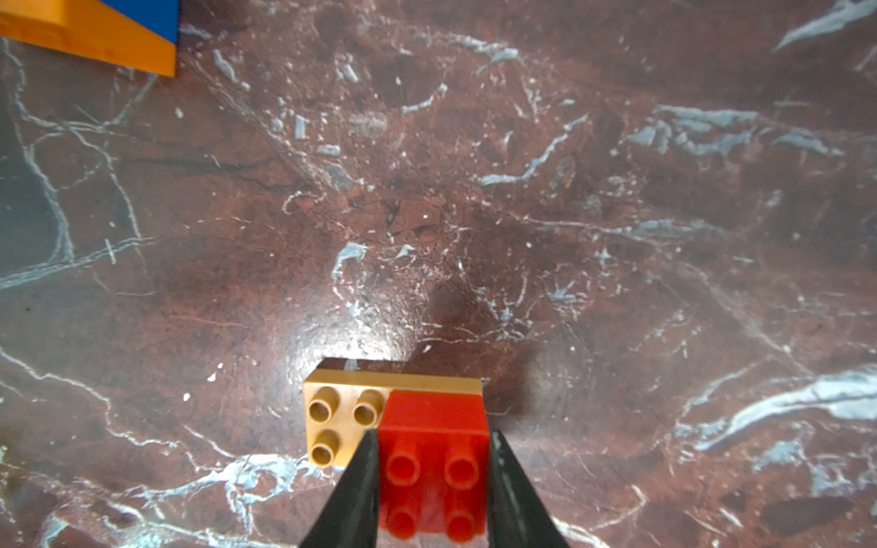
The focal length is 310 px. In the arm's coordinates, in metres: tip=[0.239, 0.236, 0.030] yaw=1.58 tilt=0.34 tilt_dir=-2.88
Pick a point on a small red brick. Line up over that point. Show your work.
Small red brick: pixel (434, 456)
Spot straight below the gripper: (433, 444)
Offset right in the image ~ 0.001 m
Offset up in the image ~ 0.004 m
Image right, in the arm's axes = (cos(yaw), sin(yaw)) = (cos(1.58), sin(1.58)) = (-0.009, 1.000)
Image up, in the arm's axes = (-sin(yaw), cos(yaw)) = (-1.000, -0.009)
Move = offset right * image right + offset up * image up = 0.001 * (-0.009, 1.000) + 0.004 * (-1.000, -0.009) = (-0.004, 0.001) m
Target = tip + move = (0.239, 0.236) + (-0.004, 0.001) = (0.235, 0.237) m
Length of the move = sqrt((-0.004)**2 + 0.001**2) = 0.004 m
Lined up before the move (within 0.02 m)? 0.004 < 0.02, so yes
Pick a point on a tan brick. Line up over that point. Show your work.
Tan brick: pixel (332, 417)
Spot straight below the gripper: (433, 444)
Offset right in the image ~ -0.038 m
Offset up in the image ~ -0.001 m
Image right, in the arm's axes = (cos(yaw), sin(yaw)) = (cos(1.58), sin(1.58)) = (-0.009, 1.000)
Image up, in the arm's axes = (-sin(yaw), cos(yaw)) = (-1.000, -0.009)
Move = offset right * image right + offset up * image up = -0.038 * (-0.009, 1.000) + (-0.001) * (-1.000, -0.009) = (0.001, -0.038) m
Target = tip + move = (0.239, 0.236) + (0.001, -0.038) = (0.240, 0.198) m
Length of the move = sqrt(0.001**2 + (-0.038)**2) = 0.038 m
Lined up before the move (within 0.02 m)? 0.038 >= 0.02, so no
